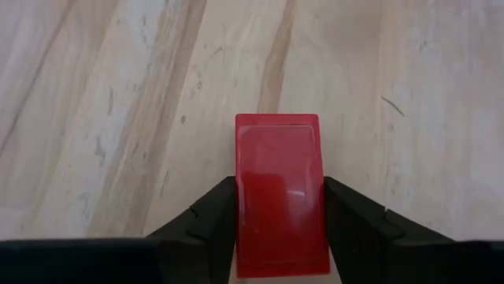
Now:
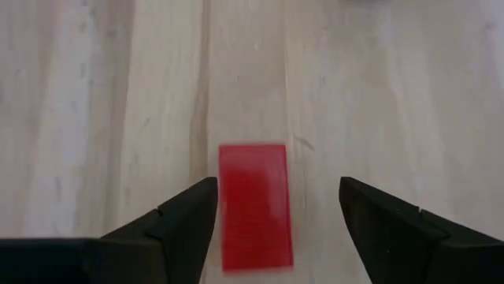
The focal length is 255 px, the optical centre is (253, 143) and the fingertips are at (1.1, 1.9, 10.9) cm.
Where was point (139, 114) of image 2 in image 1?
[213, 38]
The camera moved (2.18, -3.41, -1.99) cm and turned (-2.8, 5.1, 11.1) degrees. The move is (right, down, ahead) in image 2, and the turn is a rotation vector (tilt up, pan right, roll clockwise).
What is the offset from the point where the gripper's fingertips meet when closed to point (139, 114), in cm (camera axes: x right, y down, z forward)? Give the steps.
Match in image 1: (213, 38)
Lens distortion: small
With the camera's turn undone = (213, 38) rotated by (2.8, -5.1, -11.1) degrees = (167, 33)
Shift in y = 33 - 114 = -81 px
Pixels from centre = 33 - 143 = -110 px
Depth = (focal length * move down - pixels from centre * move ahead) / shift = (255 * (-3.41) - (-110) * (-1.99)) / (-81) = (-869.55 - 218.9) / (-81) = -1088.45 / (-81) = 13.4 cm
Right of the camera = (x - centre x) * depth / focal length = (139 - 253) * 13.4 / 255 = -6.0 cm
Down from the camera = (y - centre y) * depth / focal length = (114 - 143) * 13.4 / 255 = -1.5 cm
From the fingertips = (right, down, depth) - fingertips = (-6.0, -1.5, 13.4) - (1.1, 1.9, 10.9) = (-7.1, -3.4, 2.5) cm
Between the fingers? no
